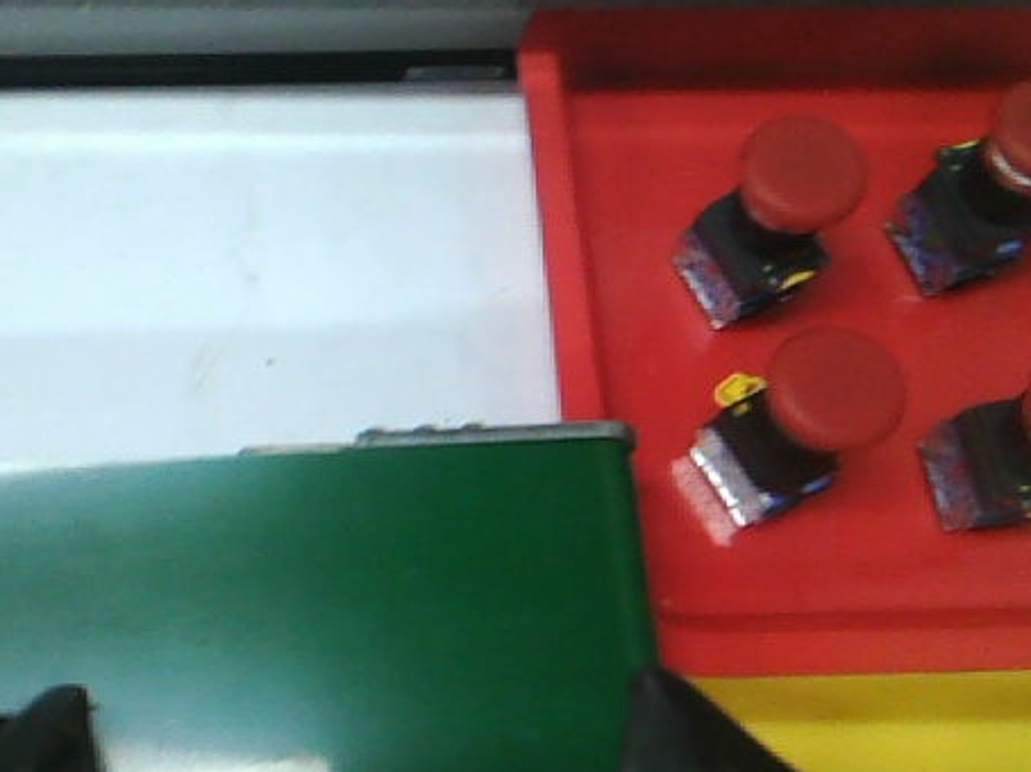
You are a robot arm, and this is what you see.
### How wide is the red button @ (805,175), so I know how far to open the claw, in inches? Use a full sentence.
For the red button @ (805,175), the width is 1.4 inches.

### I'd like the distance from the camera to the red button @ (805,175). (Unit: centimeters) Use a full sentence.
In camera coordinates, the red button @ (805,175) has a depth of 33.4 centimeters.

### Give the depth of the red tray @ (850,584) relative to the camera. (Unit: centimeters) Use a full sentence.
The red tray @ (850,584) lies at roughly 36.8 centimeters from the camera.

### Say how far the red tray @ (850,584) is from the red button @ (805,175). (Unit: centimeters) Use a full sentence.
The estimated distance from the red button @ (805,175) to the red tray @ (850,584) is 13.3 centimeters.

